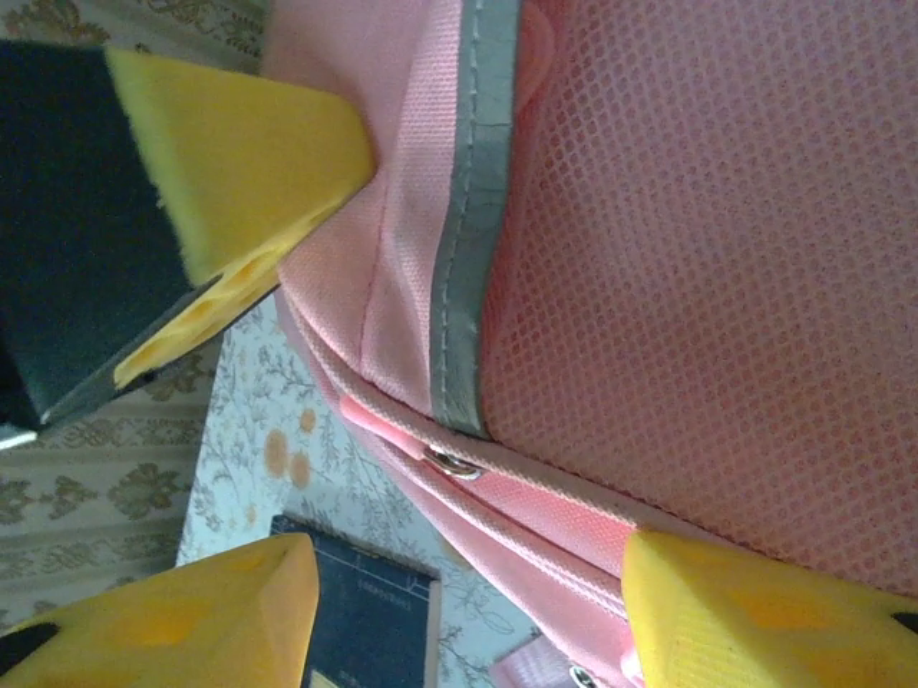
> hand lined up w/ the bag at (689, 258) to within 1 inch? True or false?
false
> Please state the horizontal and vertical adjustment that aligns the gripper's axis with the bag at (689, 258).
31 millimeters to the right / 49 millimeters up
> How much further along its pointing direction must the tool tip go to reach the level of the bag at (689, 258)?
7 millimeters
